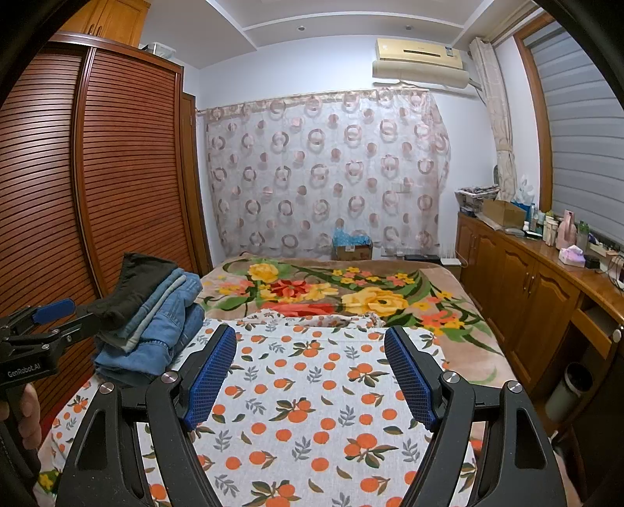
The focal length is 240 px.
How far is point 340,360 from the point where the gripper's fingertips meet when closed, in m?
0.262

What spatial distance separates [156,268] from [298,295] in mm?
754

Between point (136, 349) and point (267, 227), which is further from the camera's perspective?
point (267, 227)

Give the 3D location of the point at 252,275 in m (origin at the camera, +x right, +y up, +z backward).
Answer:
(-0.336, -0.048, -1.355)

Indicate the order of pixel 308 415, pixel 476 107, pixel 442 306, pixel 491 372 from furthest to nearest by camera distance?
pixel 476 107 → pixel 442 306 → pixel 491 372 → pixel 308 415

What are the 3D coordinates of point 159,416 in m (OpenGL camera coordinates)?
(-0.042, -0.041, -0.047)

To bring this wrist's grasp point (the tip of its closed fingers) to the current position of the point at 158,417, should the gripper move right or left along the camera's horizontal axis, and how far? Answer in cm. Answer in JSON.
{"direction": "left", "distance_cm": 4.3}

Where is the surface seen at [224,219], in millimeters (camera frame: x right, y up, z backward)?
(-896, 493, -2372)

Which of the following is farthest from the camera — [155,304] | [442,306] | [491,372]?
[442,306]

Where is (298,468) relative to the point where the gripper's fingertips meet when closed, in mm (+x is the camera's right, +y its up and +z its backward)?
(-14, -182, -65)

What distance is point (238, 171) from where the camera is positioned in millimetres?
2148

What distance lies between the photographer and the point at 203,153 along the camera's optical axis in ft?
6.934

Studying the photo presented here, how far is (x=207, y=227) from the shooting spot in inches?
92.09

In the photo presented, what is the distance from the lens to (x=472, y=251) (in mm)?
1669

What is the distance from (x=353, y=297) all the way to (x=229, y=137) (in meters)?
1.978

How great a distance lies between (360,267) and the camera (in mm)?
1427

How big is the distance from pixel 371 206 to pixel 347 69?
1343 mm

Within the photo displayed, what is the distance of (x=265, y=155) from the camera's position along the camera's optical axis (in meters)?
2.050

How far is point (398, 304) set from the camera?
1.000 metres

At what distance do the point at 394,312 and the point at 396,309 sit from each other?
0.034m

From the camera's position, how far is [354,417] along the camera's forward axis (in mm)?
260

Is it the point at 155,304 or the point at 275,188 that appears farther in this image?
the point at 275,188

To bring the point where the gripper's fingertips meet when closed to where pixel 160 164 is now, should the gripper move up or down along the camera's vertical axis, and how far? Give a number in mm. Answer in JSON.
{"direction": "up", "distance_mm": 609}

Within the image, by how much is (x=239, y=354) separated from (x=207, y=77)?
2.834 m

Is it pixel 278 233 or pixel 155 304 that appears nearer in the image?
pixel 155 304

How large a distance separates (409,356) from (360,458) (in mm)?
209

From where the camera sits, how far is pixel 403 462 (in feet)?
0.612
